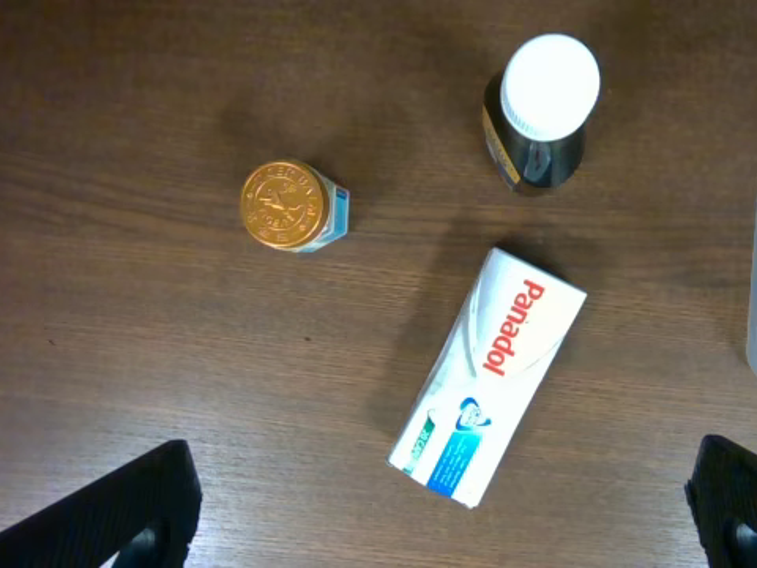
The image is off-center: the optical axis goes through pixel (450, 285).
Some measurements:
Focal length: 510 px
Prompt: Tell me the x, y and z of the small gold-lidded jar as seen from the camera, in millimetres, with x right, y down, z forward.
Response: [-71, -35, 227]

